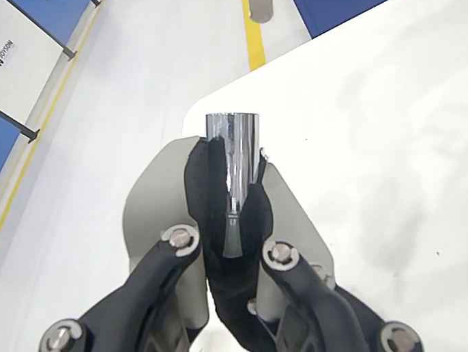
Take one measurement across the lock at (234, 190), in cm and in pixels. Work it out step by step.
True size ≈ 4.9 cm
Opposite edges: (231, 112), (238, 255)
Size in the image = √((238 - 231)² + (255 - 112)²) = 143 px
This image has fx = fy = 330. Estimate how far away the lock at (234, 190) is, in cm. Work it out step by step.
Distance from the camera = focal length · true size / size in the image = 330 · 4.9 / 143 = 11.3 cm
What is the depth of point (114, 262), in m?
1.553
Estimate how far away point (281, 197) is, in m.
0.108
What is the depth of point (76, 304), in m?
1.555
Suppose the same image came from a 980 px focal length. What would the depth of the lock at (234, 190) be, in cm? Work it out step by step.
Distance from the camera = focal length · true size / size in the image = 980 · 4.9 / 143 = 33.6 cm
